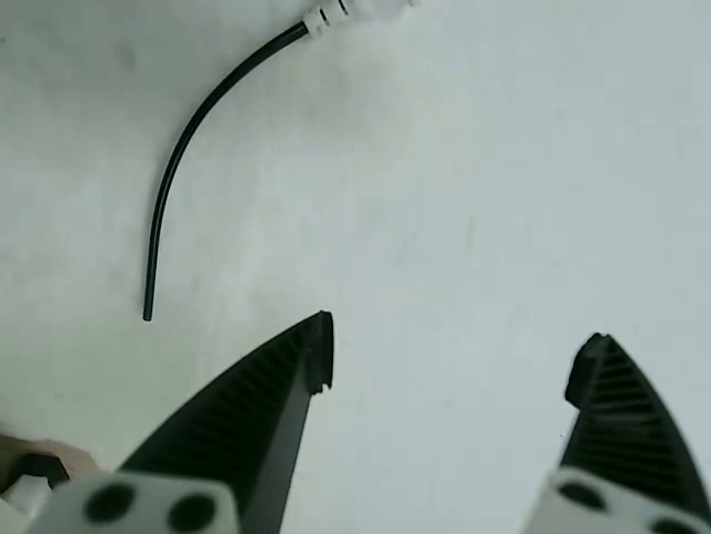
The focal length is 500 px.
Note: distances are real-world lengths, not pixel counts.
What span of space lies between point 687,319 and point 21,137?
0.288m

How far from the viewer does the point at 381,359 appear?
0.222m

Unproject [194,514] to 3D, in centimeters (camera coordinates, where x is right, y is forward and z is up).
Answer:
(-2.4, 7.1, -3.5)

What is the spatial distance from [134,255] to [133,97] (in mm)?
57

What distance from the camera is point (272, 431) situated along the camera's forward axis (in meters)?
0.091

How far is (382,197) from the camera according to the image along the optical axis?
0.650ft

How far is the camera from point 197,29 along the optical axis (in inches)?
6.71

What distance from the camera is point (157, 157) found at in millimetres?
182

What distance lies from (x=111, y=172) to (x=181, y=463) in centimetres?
13.3

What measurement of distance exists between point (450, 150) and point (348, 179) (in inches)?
1.64

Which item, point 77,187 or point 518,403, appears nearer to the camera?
point 77,187

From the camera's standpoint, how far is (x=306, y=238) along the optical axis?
19.9 cm

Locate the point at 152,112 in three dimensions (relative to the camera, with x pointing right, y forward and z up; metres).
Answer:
(-0.074, 0.177, 0.054)

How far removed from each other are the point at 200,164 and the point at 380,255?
7.8 centimetres

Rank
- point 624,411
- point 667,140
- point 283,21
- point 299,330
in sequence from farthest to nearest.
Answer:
point 667,140 → point 283,21 → point 299,330 → point 624,411

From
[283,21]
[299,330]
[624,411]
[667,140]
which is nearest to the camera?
[624,411]

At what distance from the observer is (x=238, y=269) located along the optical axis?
7.84 inches

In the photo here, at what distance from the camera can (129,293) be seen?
0.642 ft

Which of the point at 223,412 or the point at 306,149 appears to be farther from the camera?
the point at 306,149

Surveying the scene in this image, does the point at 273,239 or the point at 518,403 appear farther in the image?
the point at 518,403

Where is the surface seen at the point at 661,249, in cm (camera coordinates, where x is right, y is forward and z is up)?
(13.2, 22.4, 0.8)

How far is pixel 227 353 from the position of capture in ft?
0.690

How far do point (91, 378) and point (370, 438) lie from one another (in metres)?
0.123
